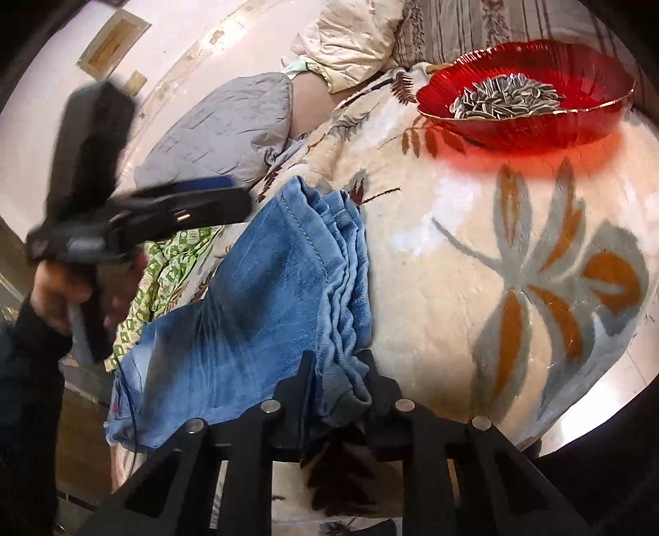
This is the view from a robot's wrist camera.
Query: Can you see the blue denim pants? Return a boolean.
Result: true
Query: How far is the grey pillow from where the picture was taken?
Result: 48.7 centimeters
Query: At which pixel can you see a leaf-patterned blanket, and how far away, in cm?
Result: (x=515, y=256), 10.0 centimeters
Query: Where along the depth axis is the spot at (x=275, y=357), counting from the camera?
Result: 15.2 centimeters
